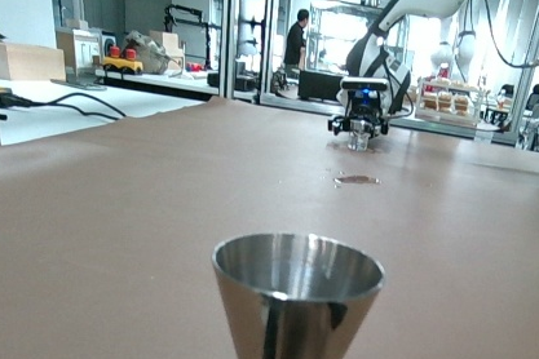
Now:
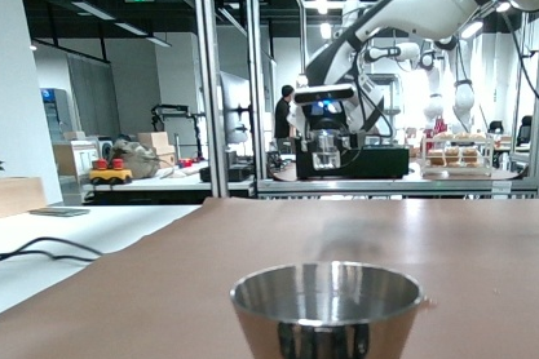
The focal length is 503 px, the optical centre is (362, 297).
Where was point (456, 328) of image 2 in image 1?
[388, 194]
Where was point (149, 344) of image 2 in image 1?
[169, 165]
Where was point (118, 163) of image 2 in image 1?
[131, 53]
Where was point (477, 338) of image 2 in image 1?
[400, 200]
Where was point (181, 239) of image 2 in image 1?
[191, 119]
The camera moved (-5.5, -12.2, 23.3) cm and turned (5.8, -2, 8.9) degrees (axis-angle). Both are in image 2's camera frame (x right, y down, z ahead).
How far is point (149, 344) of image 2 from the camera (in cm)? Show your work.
In image 1: (169, 165)
Lens distortion: small
With the camera's turn undone = (169, 165) rotated by (-5.8, 2, -8.9) degrees = (179, 248)
Shift in y = 248 - 344 = -96 px
Pixels from centre = 248 - 297 = -49 px
Depth = (focal length * move down - pixels from centre * move ahead) / shift = (503 * (-12.2) - (-49) * 23.3) / (-96) = (-6136.6 - (-1141.7)) / (-96) = -4994.9 / (-96) = 52.0 cm
